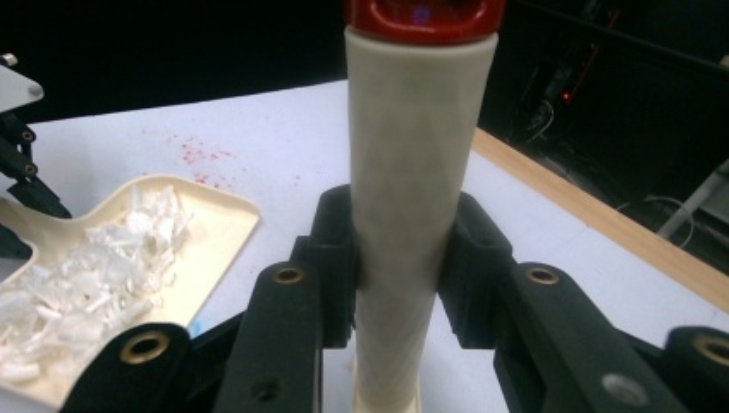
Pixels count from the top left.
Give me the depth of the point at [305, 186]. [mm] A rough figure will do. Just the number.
364

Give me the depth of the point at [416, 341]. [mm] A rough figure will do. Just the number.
113

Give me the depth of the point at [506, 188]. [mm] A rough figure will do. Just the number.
417

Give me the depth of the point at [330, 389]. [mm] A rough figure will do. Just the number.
220

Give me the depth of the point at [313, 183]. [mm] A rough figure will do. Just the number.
371

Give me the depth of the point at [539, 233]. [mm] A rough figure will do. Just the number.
365

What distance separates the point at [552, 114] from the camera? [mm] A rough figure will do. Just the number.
1693

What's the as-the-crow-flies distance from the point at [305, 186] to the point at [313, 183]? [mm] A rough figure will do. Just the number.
11

